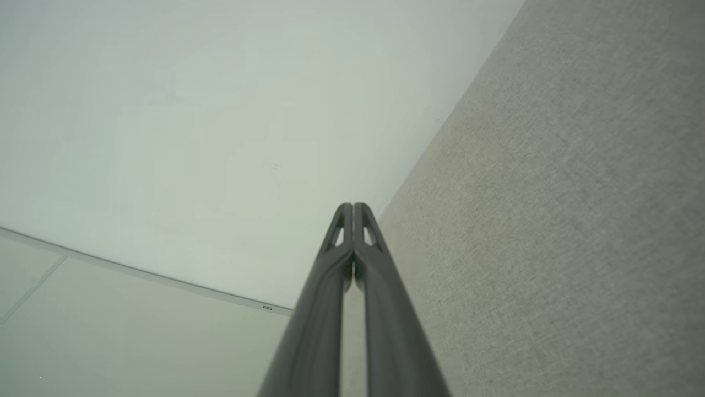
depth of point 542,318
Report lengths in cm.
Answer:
~16.4 cm.
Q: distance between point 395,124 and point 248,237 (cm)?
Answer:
~58.4 cm.
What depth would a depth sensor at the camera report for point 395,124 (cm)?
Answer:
~61.1 cm.
